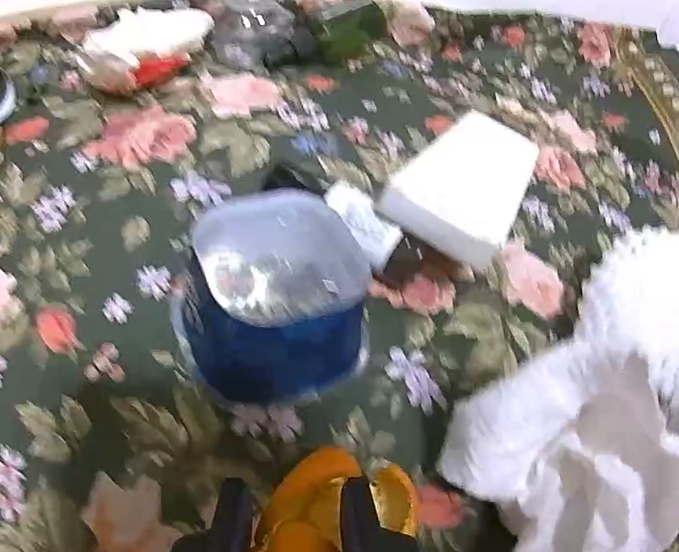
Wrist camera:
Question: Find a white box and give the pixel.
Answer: column 458, row 188

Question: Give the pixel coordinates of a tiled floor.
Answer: I can't spot any tiled floor.

